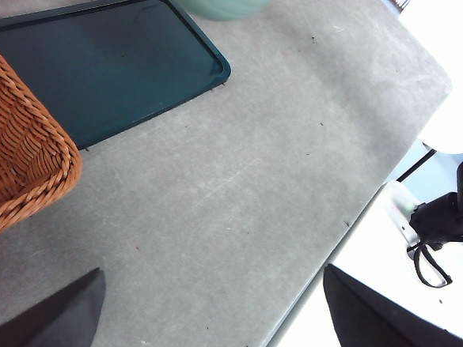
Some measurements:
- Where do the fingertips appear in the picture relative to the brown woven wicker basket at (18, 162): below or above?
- below
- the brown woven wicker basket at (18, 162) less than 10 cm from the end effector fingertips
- no
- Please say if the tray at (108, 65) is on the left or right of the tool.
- left
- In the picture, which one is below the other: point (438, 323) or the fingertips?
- point (438, 323)
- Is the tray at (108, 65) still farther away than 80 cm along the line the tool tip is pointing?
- no
